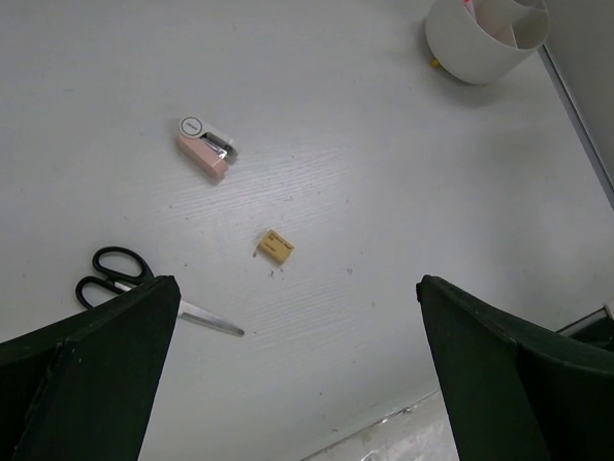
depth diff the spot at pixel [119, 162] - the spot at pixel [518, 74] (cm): -22.8
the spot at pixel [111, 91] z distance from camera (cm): 43.0
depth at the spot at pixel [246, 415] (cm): 38.0
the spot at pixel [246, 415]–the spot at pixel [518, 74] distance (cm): 63.7
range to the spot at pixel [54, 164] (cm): 39.2
